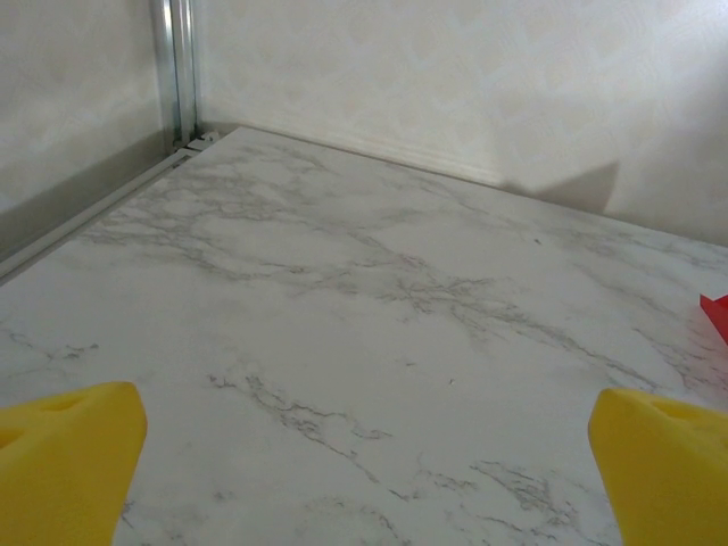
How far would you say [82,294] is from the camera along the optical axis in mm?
264

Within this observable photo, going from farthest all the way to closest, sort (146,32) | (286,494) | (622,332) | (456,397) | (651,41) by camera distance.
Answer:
(146,32) > (651,41) > (622,332) > (456,397) > (286,494)

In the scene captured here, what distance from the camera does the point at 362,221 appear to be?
0.38 metres

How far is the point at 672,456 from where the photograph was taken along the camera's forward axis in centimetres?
7.0

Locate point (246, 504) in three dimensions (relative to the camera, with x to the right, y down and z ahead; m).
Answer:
(-0.048, 0.097, 0.184)

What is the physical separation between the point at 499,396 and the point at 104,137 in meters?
0.41

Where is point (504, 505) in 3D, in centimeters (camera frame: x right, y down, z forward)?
(6.5, 10.7, 20.1)

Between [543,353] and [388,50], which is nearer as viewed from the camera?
[543,353]

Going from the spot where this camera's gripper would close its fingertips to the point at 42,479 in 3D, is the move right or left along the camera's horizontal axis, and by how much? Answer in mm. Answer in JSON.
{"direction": "left", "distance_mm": 49}

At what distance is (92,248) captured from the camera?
298 millimetres

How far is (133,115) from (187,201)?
0.16m

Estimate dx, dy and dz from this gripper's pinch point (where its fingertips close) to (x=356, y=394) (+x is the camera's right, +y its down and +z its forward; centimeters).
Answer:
(-0.4, 3.6, 14.2)

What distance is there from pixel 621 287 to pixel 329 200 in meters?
0.26

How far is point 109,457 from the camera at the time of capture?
0.08 m

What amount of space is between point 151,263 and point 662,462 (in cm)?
29.5

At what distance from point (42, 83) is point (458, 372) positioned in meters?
0.37

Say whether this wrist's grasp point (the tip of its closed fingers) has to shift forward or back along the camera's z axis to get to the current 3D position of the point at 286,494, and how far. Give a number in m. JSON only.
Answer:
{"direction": "forward", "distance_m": 0.095}

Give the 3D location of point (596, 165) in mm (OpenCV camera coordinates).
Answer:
(235, -106, 445)

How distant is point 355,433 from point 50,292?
197mm

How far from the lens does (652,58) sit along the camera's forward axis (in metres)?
0.38

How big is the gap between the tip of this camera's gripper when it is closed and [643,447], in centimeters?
5.1

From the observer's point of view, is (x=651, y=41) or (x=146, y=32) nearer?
(x=651, y=41)

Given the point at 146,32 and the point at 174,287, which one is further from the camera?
the point at 146,32

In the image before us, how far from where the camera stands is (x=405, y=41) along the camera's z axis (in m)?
0.42

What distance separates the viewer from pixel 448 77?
1.412 ft

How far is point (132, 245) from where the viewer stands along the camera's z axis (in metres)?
0.31

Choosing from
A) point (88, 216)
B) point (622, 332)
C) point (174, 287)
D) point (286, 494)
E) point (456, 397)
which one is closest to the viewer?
point (286, 494)
